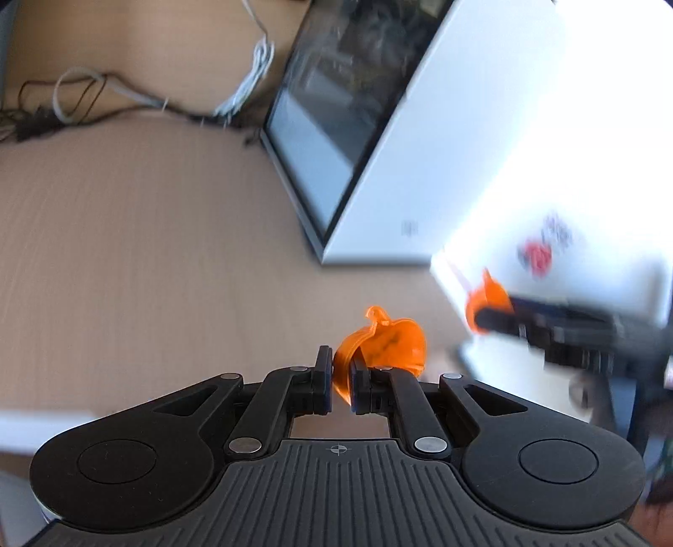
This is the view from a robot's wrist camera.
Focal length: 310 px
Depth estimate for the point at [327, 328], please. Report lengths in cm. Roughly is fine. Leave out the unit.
33
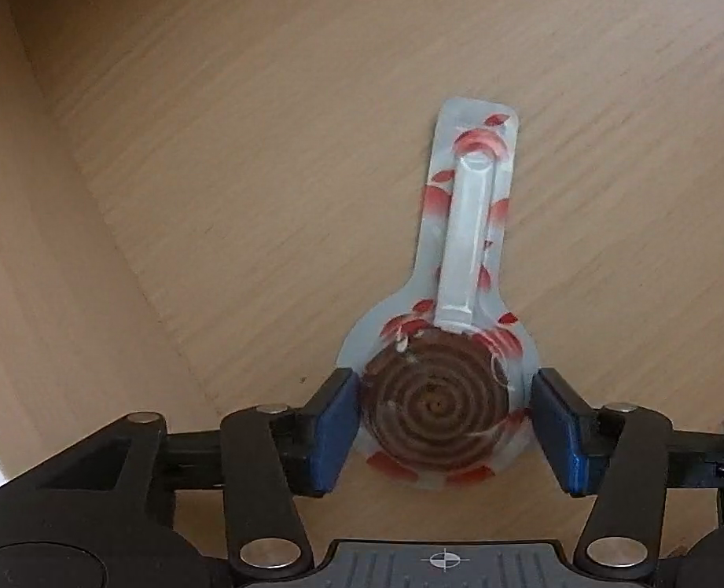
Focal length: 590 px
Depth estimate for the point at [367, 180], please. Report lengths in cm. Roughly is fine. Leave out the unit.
16
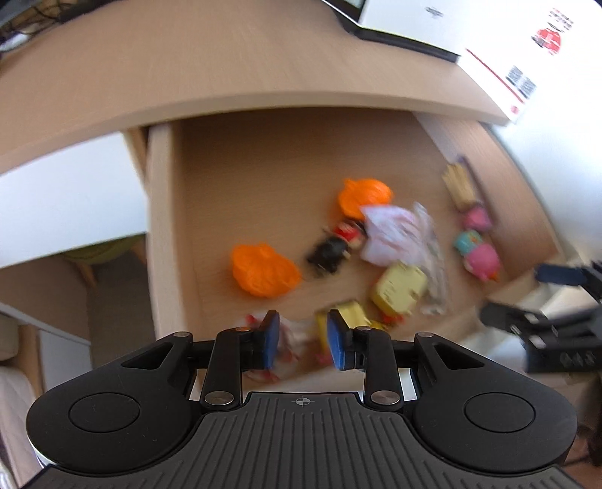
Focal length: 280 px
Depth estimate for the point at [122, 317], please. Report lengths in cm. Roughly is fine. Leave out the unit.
80
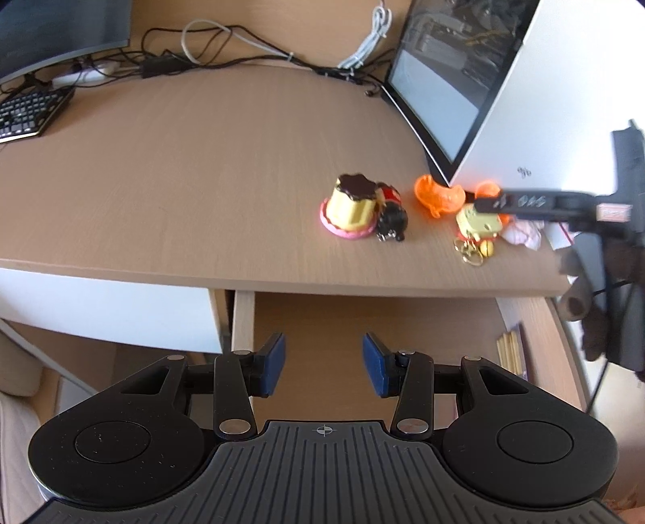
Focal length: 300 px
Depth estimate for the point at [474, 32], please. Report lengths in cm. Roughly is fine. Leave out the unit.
26
